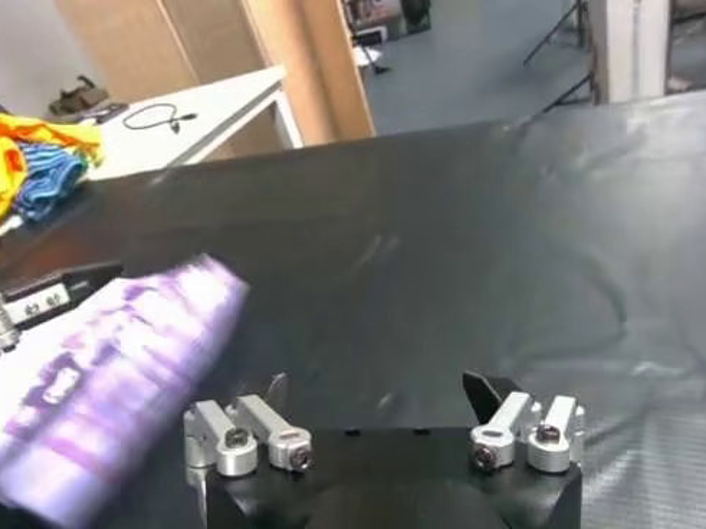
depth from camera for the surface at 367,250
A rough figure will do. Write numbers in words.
Forty-two centimetres.
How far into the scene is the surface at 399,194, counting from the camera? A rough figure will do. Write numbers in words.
Forty-eight centimetres.
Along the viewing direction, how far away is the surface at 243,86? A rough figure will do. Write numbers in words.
One hundred twenty centimetres.
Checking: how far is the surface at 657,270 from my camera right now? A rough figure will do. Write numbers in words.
Thirty centimetres.
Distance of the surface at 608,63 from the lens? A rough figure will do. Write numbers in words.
One hundred seven centimetres.
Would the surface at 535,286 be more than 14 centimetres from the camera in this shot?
Yes.
